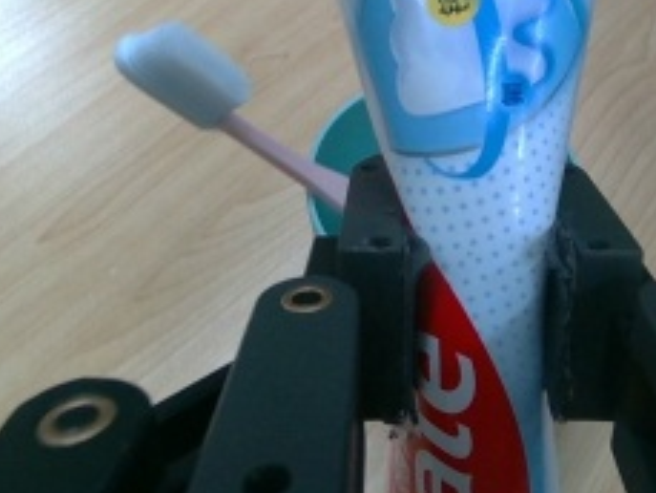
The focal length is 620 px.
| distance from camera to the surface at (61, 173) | 320 mm |
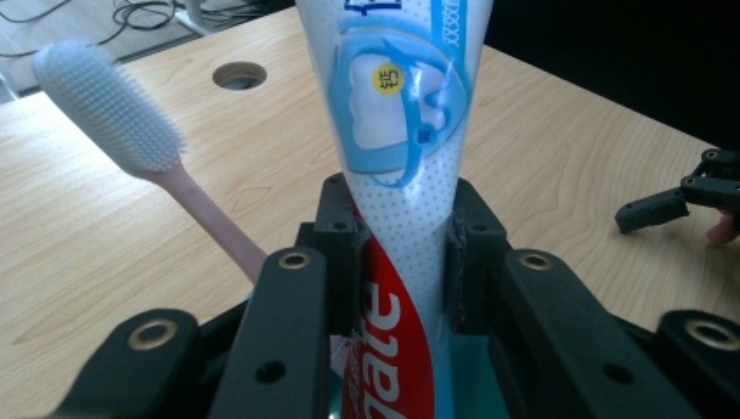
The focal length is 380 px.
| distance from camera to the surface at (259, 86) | 346 mm |
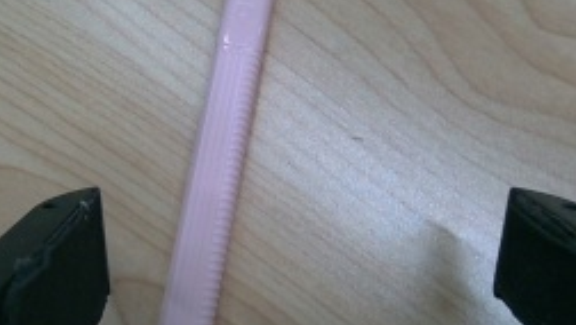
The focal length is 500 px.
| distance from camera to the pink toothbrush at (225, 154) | 124 mm |
